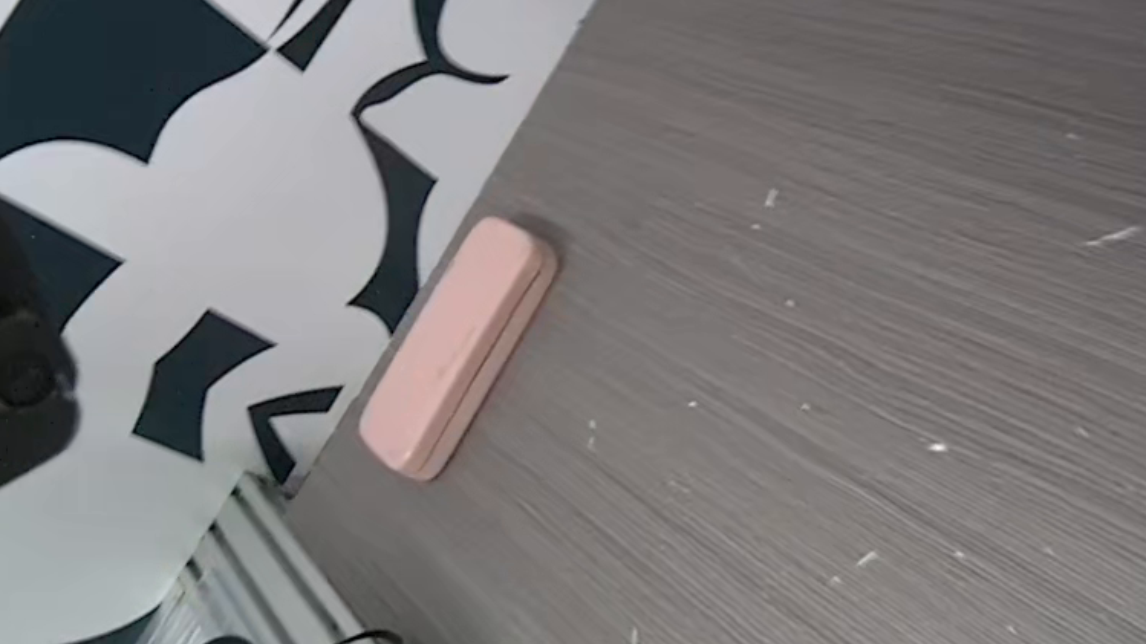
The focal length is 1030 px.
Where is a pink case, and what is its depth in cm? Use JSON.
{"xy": [465, 331], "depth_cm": 65.5}
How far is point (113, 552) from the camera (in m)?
0.751
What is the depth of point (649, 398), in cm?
58.4
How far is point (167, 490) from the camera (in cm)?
76.0
